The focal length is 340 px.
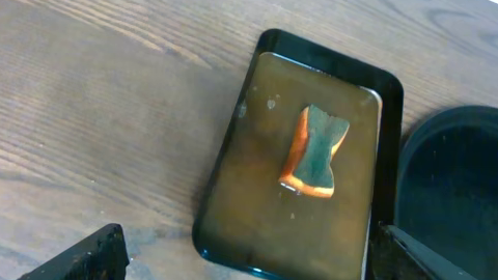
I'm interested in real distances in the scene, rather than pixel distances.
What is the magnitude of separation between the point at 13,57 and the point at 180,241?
26.3 centimetres

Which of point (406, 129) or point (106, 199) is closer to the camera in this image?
point (106, 199)

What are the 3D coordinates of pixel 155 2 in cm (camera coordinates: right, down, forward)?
(-11.9, -17.6, 42.4)

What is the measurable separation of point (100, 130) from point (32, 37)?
0.137 m

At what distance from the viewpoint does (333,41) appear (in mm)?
466

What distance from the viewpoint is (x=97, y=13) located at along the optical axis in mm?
398

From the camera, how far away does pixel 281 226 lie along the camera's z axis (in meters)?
0.347

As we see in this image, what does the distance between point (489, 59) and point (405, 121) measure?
0.749 feet

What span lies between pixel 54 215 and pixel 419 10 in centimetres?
58.0

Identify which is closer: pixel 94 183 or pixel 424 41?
pixel 94 183

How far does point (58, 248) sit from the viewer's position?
0.979 feet

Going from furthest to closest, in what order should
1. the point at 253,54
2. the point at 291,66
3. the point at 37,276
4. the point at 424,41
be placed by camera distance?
1. the point at 424,41
2. the point at 291,66
3. the point at 253,54
4. the point at 37,276

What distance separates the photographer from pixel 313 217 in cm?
35.8

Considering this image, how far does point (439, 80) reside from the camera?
483mm

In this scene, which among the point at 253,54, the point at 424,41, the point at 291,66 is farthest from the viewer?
the point at 424,41

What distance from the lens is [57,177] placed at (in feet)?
1.048

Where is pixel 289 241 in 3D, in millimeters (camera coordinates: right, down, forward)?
(41, 101, 343)

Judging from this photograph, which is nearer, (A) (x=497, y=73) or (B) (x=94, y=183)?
(B) (x=94, y=183)

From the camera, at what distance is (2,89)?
339mm

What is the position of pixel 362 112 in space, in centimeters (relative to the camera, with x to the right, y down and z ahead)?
(14.4, -3.5, 42.3)

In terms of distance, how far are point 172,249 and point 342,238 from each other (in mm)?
173

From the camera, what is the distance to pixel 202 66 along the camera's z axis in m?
0.402

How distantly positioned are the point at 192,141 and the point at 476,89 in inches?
16.81
